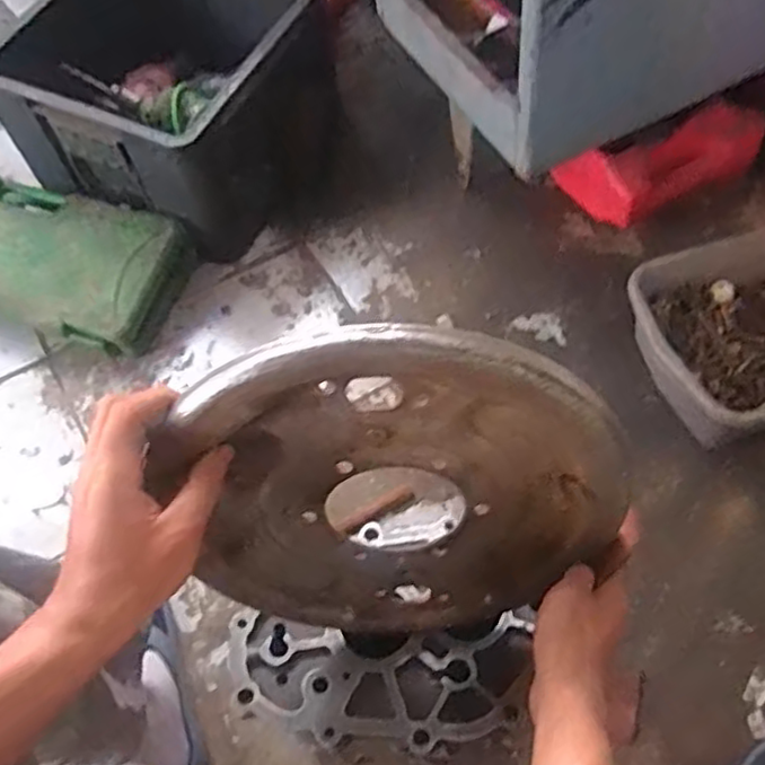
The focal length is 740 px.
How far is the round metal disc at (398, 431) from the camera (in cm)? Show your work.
Opposite edges: (146, 478), (631, 478)
Actual size ≈ 32.0 cm
Apparent size = 631 − 146 = 485 px
Depth = focal length × actual size ÷ apparent size = 740 × 32.0 ÷ 485 = 48.8 cm
